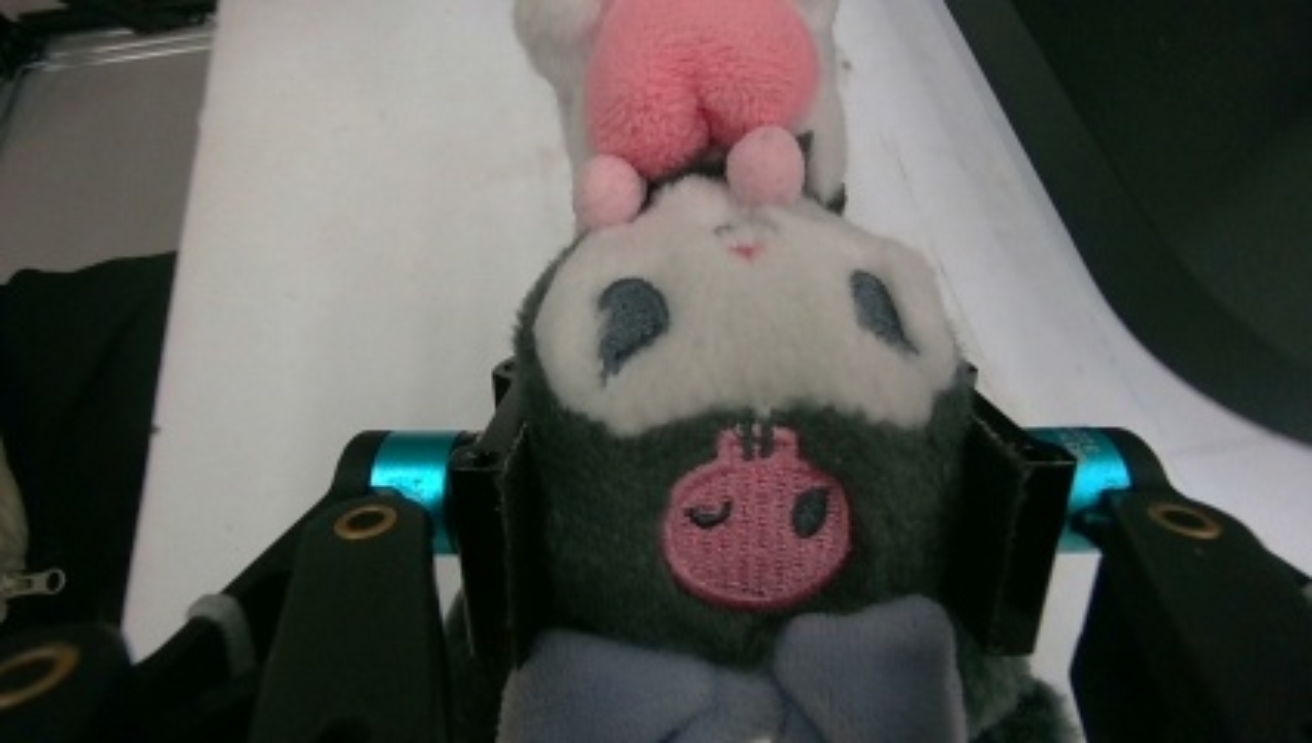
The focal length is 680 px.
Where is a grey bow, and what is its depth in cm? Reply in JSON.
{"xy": [858, 685], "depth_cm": 6.1}
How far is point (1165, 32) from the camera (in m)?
0.247
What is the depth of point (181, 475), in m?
0.210
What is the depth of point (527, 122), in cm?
25.9
